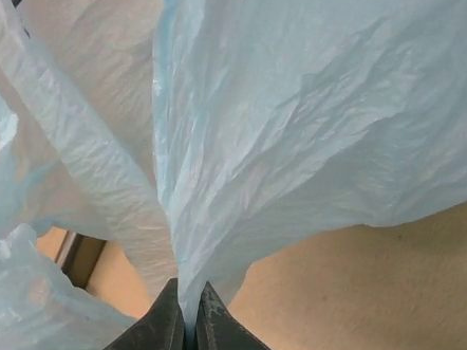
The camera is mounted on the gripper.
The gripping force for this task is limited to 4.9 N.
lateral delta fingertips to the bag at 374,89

right 0.050 m

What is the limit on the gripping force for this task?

The gripping force is limited to 4.9 N.

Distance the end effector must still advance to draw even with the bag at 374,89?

0.027 m

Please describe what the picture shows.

A black gripper at the bottom edge appears to be pinching a thin, translucent, pale blue plastic sheet or bag, with a tan surface behind it.

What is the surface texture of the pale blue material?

Wrinkled and crinkled

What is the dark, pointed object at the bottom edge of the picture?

It appears to be the black fingers of the gripper.

